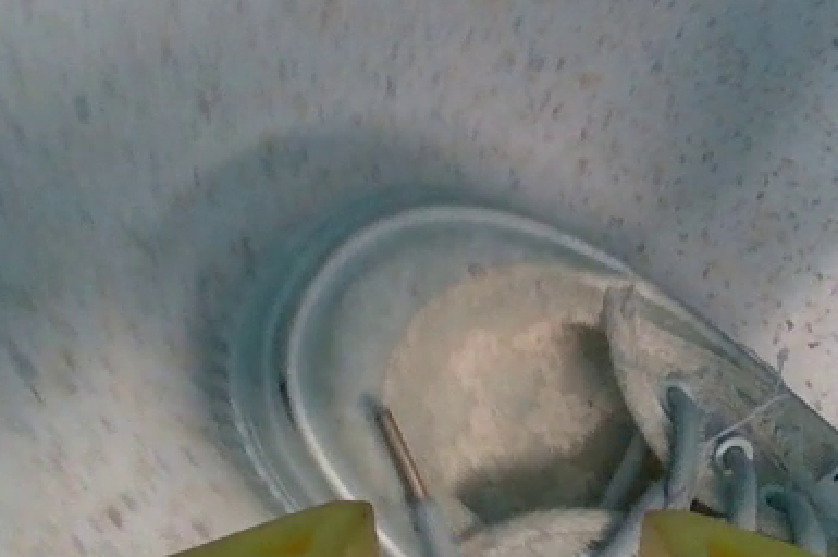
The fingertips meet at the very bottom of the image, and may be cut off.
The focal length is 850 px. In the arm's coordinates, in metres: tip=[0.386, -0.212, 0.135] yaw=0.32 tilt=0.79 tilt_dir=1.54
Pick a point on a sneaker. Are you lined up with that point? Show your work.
Sneaker: pixel (567, 401)
Spot straight below the gripper: (341, 505)
Gap right in the image ≈ 0.044 m
Gap up in the image ≈ 0.024 m
Image right, in the arm's axes = (cos(yaw), sin(yaw)) = (cos(0.32), sin(0.32)) = (0.949, 0.315)
Image up, in the arm's axes = (-sin(yaw), cos(yaw)) = (-0.315, 0.949)
Move = gap right · image right + gap up · image up = 0.044 · (0.949, 0.315) + 0.024 · (-0.315, 0.949) = (0.034, 0.037) m
Target = tip + move = (0.386, -0.212) + (0.034, 0.037) = (0.420, -0.175) m
Distance to move = √(0.034² + 0.037²) = 0.050 m
Lined up (within 0.02 m)? 0.050 ≥ 0.02, so no
